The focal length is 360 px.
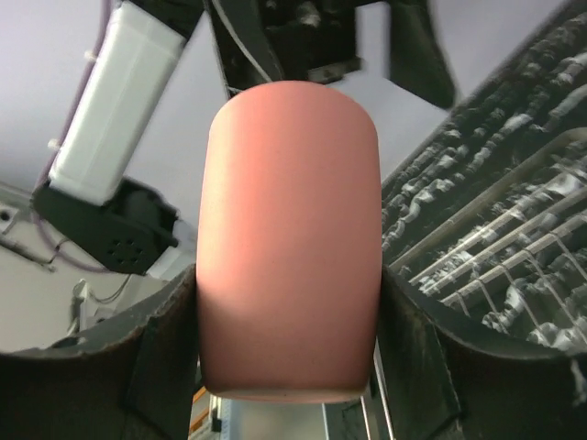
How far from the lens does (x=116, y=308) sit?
0.763 meters

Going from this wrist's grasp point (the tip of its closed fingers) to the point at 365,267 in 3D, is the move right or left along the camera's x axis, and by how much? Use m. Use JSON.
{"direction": "right", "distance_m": 0.023}

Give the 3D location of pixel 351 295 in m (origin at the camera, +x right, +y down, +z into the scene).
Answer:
(0.016, 0.021, 0.107)

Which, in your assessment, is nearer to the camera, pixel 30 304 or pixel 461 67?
pixel 461 67

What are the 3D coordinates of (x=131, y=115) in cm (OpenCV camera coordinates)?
(-14.5, -9.5, 31.3)

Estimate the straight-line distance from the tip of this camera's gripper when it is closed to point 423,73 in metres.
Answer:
0.157

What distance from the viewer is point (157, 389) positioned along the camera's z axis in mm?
83

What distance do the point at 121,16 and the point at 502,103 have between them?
0.483m

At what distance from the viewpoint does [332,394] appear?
0.105 meters

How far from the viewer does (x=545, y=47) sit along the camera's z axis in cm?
47.7

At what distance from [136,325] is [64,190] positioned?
1.021 feet

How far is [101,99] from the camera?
301mm

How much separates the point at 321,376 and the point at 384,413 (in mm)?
445

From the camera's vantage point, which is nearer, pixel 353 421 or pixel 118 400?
pixel 118 400

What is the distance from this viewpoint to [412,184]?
60.0cm

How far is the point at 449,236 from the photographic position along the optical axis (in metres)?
0.496

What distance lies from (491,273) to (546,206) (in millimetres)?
96

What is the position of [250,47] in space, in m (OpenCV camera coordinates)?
(-0.025, -0.096, 0.195)

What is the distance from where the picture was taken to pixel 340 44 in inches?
10.12

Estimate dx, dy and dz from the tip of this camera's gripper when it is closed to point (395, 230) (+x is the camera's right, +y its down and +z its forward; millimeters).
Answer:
(165, -8, 445)

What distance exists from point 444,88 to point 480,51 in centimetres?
46.1

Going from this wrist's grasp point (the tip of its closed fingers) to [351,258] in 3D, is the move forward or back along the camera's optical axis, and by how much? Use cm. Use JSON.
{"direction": "back", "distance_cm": 3.8}

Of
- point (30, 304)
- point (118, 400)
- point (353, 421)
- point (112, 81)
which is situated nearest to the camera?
point (118, 400)

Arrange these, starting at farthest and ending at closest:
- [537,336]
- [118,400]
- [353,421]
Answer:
[353,421], [537,336], [118,400]

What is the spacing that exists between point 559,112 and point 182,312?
501 mm

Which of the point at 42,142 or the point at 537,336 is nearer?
the point at 537,336

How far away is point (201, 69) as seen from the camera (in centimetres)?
56.6
